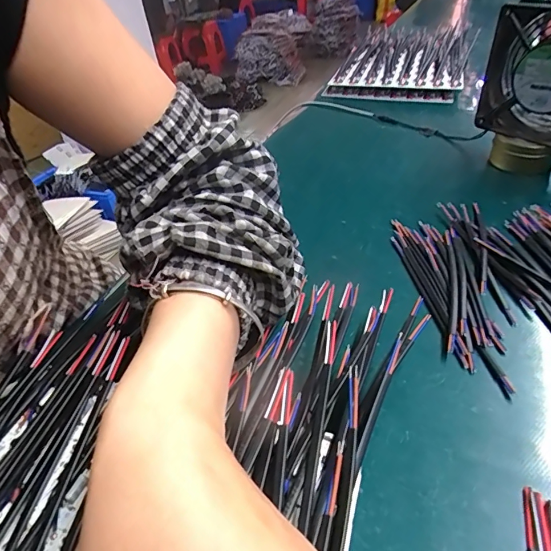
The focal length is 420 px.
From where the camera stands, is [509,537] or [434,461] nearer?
[509,537]

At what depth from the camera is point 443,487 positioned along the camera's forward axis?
21.5 centimetres

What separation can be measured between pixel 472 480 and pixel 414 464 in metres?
0.028

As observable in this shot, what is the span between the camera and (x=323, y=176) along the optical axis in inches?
20.35

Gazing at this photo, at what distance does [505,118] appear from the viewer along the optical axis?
0.467 meters

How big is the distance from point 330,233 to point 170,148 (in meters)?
0.192

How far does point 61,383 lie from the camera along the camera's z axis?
252mm

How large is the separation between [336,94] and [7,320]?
1.997 feet

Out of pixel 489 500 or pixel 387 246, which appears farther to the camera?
pixel 387 246

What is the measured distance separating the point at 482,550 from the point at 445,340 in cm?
12.7

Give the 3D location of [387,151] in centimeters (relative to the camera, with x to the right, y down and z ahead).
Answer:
(14.0, -15.5, 52.8)

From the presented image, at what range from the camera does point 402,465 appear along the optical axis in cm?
22.7

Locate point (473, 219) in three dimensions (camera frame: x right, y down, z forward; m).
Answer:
(0.180, -0.051, 0.385)

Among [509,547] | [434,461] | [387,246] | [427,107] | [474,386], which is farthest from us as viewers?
[427,107]

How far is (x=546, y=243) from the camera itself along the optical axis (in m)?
0.350

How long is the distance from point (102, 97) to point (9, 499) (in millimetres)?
210

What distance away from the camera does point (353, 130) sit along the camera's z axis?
0.585m

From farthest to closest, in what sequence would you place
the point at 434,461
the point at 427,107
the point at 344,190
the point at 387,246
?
the point at 427,107, the point at 344,190, the point at 387,246, the point at 434,461

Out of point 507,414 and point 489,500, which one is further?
point 507,414

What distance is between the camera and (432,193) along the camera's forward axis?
427 millimetres

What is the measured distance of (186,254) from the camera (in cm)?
22.4

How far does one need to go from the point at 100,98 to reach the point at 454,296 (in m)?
0.264

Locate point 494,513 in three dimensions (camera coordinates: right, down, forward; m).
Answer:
(0.105, 0.114, 0.203)
